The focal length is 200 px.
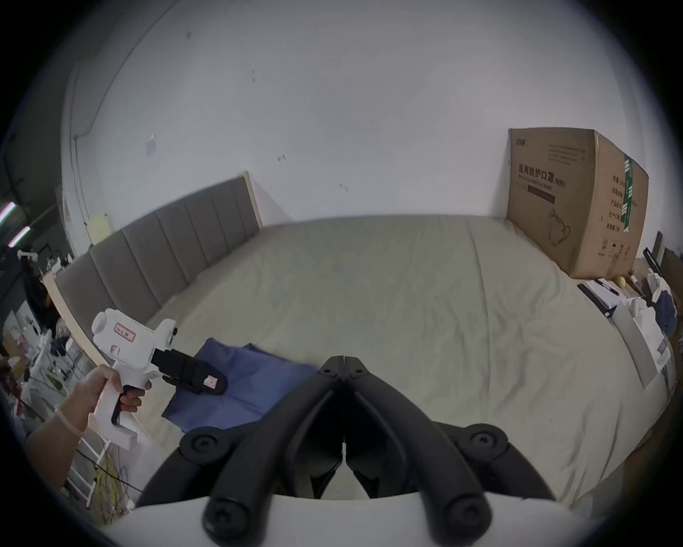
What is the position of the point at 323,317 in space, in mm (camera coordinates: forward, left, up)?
(451, 41, -100)

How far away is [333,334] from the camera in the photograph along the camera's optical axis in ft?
1.324

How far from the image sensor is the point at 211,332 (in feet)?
1.467

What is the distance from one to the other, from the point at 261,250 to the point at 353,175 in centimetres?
59.6

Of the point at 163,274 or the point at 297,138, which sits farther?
the point at 297,138

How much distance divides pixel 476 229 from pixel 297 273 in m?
0.756

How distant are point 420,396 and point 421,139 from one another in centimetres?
102.9

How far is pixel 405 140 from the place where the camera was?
32.00 inches

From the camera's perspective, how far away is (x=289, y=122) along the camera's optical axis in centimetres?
87.0

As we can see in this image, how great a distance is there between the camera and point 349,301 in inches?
19.17

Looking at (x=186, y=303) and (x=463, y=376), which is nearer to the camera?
(x=463, y=376)

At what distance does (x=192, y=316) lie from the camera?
51.5 centimetres

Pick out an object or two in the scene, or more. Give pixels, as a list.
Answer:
- shirt (251, 380)
- large cardboard box (577, 200)

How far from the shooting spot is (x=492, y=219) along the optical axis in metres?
0.832

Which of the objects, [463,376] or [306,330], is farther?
[306,330]

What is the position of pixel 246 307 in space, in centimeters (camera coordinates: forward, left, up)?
(52.3, 26.4, -9.3)

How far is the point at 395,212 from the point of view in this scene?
3.372ft

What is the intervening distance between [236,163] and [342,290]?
44.37 inches
